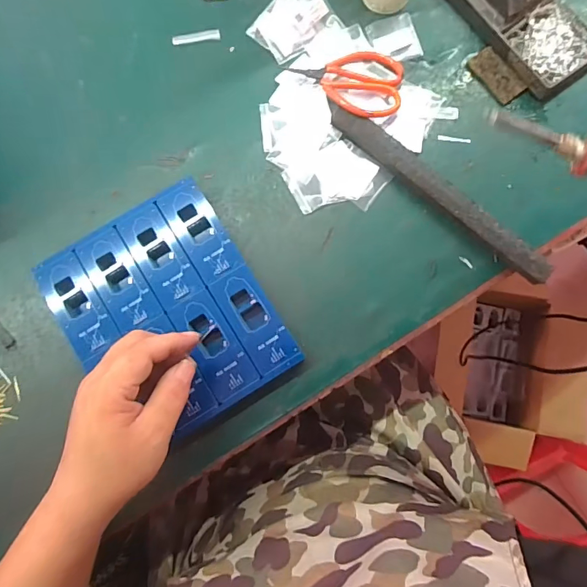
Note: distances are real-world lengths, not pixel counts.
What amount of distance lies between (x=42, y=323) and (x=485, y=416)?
3.339 feet

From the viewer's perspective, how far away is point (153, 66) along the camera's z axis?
1.421 feet

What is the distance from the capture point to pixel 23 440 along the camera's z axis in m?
0.389

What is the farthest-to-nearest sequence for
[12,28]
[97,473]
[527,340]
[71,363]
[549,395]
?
[527,340]
[549,395]
[12,28]
[71,363]
[97,473]

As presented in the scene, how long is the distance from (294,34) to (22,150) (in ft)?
0.920

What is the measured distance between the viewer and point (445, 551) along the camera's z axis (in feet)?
0.940

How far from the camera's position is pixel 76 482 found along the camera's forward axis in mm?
275

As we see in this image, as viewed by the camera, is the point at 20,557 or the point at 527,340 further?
the point at 527,340

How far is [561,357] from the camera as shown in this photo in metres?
0.912

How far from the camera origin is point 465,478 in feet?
1.653

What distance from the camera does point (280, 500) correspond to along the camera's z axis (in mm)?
414

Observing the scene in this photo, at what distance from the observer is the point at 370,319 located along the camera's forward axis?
394mm

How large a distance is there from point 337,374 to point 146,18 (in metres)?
0.399

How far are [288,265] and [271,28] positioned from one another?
0.772 ft

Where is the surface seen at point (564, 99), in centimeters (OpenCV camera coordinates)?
(26.5, -19.0, 42.7)

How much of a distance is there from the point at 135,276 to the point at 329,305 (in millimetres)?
174

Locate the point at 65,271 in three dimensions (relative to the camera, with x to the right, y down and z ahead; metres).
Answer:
(-0.201, -0.020, 0.384)

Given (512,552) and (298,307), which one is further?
(298,307)

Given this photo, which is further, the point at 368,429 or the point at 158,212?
the point at 368,429

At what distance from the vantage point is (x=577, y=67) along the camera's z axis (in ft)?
1.371

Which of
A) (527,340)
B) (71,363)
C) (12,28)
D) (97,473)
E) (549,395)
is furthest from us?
(527,340)

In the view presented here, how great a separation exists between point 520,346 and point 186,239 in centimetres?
94.4

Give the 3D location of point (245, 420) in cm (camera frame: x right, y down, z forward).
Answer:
(-4.2, 11.1, 38.0)
